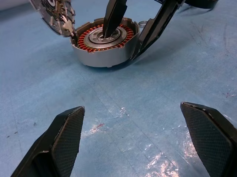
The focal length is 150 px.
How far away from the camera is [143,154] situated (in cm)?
12.3

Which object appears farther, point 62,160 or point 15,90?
point 15,90

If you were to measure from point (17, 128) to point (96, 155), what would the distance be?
0.320 feet

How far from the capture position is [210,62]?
183mm

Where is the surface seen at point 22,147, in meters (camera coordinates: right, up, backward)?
(-0.094, -0.056, -0.142)

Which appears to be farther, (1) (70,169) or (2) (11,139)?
(2) (11,139)

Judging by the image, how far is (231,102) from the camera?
14.3 centimetres

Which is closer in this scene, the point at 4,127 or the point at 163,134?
the point at 163,134

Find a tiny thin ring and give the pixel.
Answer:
(142, 25)

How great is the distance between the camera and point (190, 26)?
0.248 meters

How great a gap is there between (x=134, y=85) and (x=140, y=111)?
0.125 feet

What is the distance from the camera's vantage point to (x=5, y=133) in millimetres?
157

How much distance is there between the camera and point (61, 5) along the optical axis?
18.7 centimetres

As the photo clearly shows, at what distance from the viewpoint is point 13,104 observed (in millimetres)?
184

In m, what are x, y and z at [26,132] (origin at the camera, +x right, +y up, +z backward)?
(-0.097, -0.045, -0.153)

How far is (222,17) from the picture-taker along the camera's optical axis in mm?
250

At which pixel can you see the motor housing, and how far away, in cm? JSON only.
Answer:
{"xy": [96, 56], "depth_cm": 18.4}

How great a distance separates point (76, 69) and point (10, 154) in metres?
0.124
